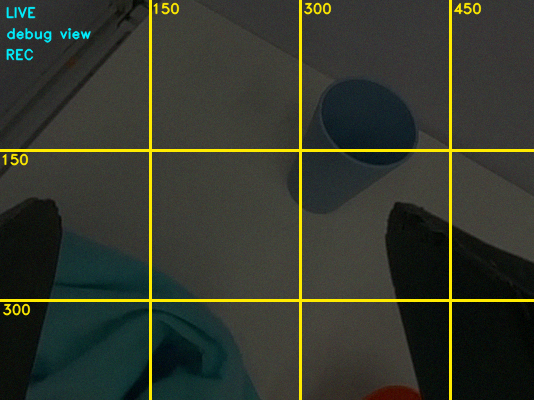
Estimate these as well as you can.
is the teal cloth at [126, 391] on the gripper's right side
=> Nope
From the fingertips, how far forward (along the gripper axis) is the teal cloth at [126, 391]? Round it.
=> About 4cm
